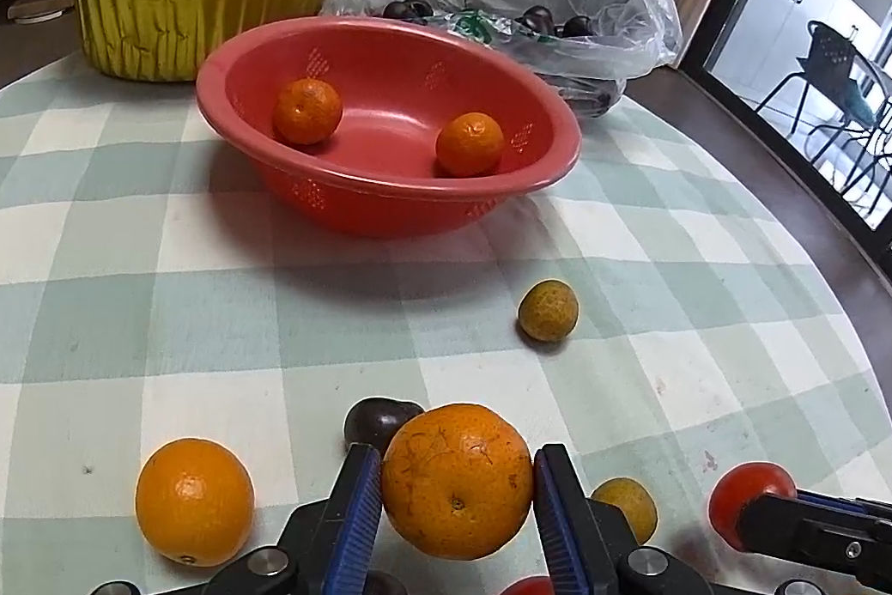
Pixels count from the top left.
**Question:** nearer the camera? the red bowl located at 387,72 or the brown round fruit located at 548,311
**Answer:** The brown round fruit

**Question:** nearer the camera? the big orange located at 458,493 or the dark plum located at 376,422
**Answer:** The big orange

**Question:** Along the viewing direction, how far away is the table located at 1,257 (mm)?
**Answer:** 180 millimeters

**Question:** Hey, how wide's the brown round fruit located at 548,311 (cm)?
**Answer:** 2.6 centimeters

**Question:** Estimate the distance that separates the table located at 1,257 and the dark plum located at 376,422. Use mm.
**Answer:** 200 millimeters

